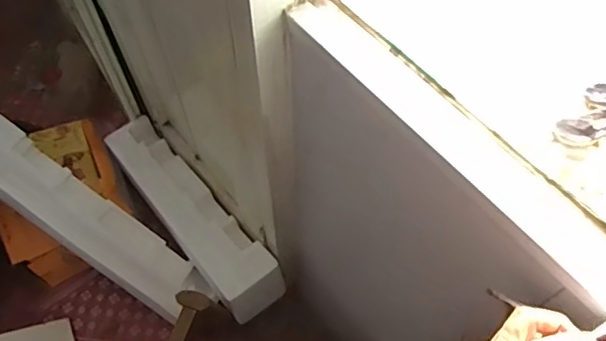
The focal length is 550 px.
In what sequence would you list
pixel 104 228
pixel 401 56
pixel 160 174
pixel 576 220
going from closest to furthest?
pixel 576 220 → pixel 401 56 → pixel 104 228 → pixel 160 174

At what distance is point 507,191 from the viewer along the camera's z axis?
1.581ft

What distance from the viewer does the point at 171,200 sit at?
4.326 feet

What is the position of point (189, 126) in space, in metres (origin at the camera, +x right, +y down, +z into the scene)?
(-0.266, -0.103, 1.296)

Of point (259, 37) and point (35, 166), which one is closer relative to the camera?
point (259, 37)

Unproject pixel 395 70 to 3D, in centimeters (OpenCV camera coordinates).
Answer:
(9.0, -9.8, 54.0)

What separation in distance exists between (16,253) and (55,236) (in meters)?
0.092

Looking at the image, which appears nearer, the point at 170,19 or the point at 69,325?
the point at 170,19

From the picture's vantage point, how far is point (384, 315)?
3.839 ft

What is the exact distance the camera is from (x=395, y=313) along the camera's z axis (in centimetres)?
116.6

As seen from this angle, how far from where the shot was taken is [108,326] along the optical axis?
51.76 inches

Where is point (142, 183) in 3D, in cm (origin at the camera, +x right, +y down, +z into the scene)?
(-39.8, 3.2, 136.4)

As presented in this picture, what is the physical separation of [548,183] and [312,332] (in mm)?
838

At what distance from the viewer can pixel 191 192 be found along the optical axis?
1.302 metres

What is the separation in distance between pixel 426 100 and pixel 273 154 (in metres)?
0.304

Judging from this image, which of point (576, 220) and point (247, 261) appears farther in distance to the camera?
point (247, 261)

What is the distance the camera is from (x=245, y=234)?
119.5 centimetres

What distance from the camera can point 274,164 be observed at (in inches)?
31.66

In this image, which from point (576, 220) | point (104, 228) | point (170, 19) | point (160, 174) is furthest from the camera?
point (160, 174)

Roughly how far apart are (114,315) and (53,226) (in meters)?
0.262

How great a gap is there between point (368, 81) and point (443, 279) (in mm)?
723

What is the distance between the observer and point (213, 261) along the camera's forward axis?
3.982 feet

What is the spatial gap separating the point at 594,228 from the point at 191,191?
98.9 centimetres
